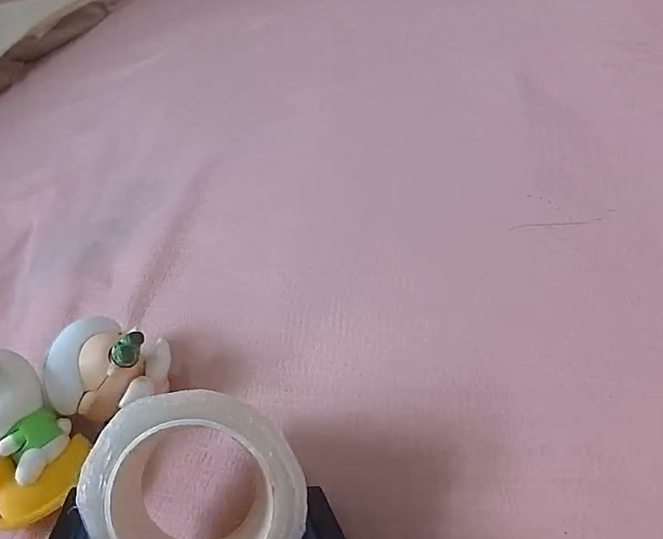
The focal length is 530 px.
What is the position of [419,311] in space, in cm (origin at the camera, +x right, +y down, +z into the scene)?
(2.5, 1.1, 14.9)

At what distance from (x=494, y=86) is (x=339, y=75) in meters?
0.09

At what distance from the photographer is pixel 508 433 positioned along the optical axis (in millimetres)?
116

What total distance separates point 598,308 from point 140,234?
0.18 m

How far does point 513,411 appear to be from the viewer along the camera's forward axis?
0.12 m

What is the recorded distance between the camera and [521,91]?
212 mm

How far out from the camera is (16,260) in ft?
0.82

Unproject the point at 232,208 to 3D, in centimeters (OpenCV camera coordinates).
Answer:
(-3.9, -2.5, 21.2)

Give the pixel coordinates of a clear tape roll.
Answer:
[194,500]

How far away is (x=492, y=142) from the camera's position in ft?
0.63

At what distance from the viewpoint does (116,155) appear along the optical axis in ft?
0.96

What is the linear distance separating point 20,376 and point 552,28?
28.8cm

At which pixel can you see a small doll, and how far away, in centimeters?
[108,362], 14.0 centimeters

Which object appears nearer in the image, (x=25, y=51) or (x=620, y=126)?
(x=620, y=126)

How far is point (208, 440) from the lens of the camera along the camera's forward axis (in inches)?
5.45

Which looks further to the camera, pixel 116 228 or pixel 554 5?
pixel 554 5

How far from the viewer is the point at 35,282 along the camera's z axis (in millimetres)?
225

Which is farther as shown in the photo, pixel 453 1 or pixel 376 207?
pixel 453 1

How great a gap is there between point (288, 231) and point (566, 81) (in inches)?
5.59
